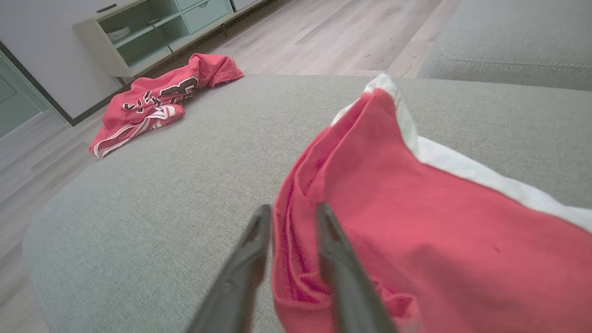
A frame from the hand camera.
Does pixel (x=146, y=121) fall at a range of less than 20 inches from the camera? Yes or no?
Yes
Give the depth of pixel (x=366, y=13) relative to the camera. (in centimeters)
183.0 centimeters
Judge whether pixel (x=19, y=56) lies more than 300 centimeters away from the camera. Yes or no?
No
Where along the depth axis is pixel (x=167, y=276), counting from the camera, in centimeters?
20.5 centimeters
